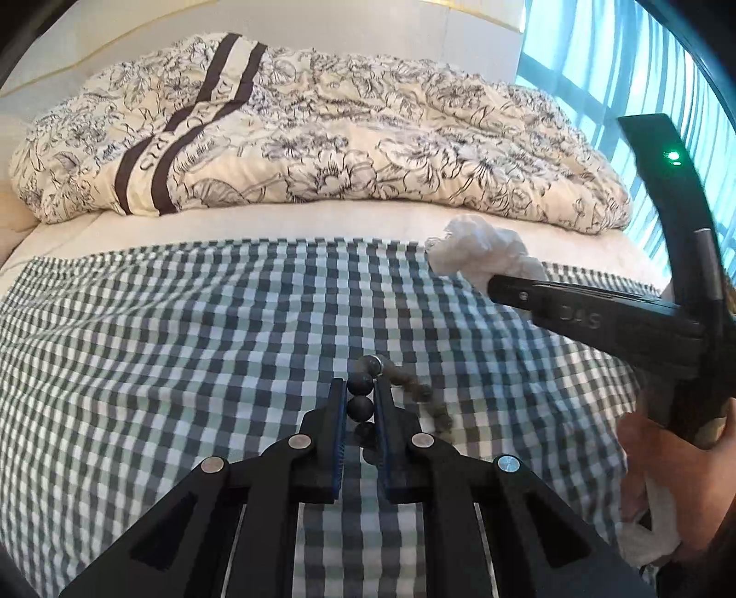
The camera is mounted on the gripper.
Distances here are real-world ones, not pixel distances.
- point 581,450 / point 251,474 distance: 8.4 inches.
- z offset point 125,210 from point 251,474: 10.0 inches.
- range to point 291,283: 9.1 inches.
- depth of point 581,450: 5.5 inches.
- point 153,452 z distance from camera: 4.9 inches.
